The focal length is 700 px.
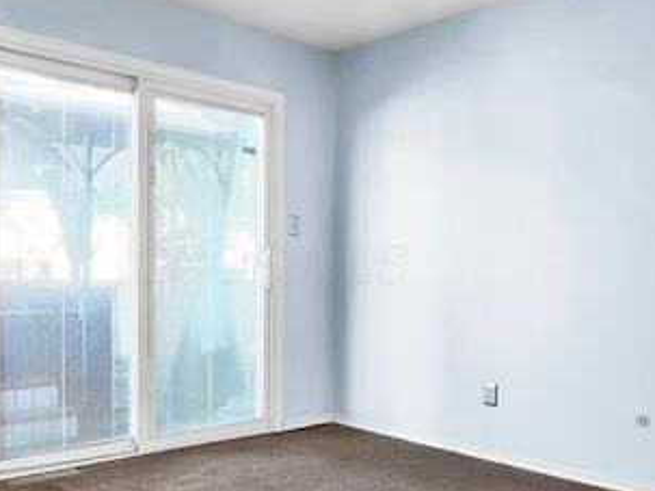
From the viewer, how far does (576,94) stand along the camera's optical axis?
11.9 feet

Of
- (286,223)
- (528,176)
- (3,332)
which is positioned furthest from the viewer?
(286,223)

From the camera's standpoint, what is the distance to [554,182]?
3696mm

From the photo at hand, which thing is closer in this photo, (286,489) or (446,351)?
(286,489)

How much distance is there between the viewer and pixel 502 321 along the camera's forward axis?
3865mm

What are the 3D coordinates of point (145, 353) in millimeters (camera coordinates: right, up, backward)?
(-989, -588, -3721)

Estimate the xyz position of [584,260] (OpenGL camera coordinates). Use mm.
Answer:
(1253, -78, -3563)

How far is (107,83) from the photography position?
3.64 metres

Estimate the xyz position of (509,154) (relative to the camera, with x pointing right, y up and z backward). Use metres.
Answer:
(0.97, 0.49, -3.89)

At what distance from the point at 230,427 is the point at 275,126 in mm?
1889

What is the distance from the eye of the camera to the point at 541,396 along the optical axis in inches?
145

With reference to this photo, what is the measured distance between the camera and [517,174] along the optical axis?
3.85 m

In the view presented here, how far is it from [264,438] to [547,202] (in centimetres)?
210

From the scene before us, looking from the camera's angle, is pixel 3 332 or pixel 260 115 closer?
pixel 3 332

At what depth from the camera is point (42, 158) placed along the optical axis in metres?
3.38

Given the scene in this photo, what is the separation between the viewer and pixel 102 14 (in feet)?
11.8

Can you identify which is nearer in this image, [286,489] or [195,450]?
[286,489]

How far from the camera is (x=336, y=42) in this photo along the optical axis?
4.63 meters

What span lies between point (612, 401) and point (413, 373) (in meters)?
1.18

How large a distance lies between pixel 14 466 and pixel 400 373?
2.26 metres

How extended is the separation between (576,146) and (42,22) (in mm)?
2704

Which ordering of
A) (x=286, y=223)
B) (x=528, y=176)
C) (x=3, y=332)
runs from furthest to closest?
(x=286, y=223) > (x=528, y=176) > (x=3, y=332)

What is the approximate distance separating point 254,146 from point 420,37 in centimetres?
120
